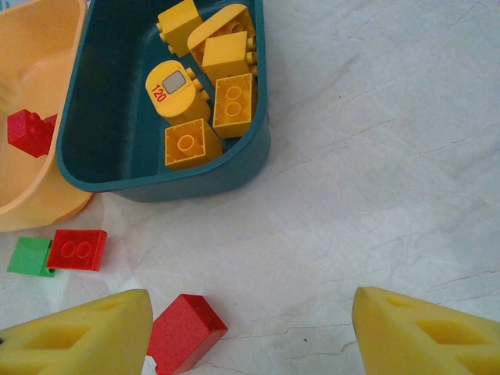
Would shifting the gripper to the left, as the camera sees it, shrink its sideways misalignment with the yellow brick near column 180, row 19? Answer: Yes
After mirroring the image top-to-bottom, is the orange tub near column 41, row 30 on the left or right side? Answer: Left
